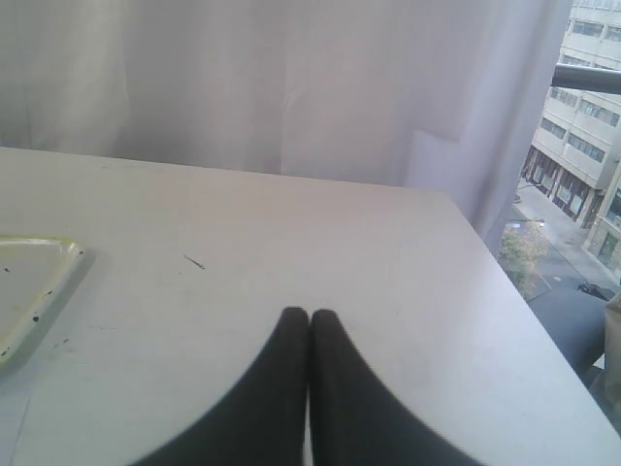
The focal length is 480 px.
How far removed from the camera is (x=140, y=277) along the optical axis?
0.482m

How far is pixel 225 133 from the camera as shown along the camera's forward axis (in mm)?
786

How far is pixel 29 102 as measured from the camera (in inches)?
30.14

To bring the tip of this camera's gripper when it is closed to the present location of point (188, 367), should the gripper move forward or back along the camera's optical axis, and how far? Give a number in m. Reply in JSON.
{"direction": "forward", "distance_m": 0.259}

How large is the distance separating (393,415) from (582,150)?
2.776 metres

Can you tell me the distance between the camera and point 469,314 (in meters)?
0.481

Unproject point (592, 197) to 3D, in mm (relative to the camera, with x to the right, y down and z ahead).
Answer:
(1411, -74, 2407)

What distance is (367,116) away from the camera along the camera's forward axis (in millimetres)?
774

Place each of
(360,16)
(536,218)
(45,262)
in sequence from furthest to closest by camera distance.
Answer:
(536,218)
(360,16)
(45,262)

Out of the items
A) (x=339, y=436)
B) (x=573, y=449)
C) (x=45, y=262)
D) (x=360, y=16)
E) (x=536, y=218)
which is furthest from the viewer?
(x=536, y=218)

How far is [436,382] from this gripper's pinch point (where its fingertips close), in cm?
31.0

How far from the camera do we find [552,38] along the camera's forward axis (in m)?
0.712

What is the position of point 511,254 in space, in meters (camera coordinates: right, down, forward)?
(0.985, 0.207, 2.340)

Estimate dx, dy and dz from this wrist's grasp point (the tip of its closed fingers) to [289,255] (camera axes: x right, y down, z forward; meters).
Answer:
(-0.022, 0.018, 0.427)

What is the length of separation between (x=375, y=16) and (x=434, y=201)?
0.938 ft

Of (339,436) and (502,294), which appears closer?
(339,436)

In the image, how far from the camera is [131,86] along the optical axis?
2.465 ft

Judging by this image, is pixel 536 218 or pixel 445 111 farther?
pixel 536 218

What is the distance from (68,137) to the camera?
2.601 ft

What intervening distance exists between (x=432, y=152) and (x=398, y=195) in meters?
0.120

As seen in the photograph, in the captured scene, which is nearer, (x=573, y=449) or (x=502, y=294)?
(x=573, y=449)

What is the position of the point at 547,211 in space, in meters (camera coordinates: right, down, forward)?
(1.393, -0.007, 2.817)

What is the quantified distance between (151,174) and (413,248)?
0.399 meters

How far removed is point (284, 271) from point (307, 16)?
39.6 cm

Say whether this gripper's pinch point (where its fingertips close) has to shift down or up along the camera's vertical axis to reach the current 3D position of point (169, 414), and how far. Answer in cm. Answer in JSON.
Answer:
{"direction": "down", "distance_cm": 11.0}

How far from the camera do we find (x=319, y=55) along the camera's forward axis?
2.388 feet

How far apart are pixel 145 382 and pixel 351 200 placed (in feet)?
1.361
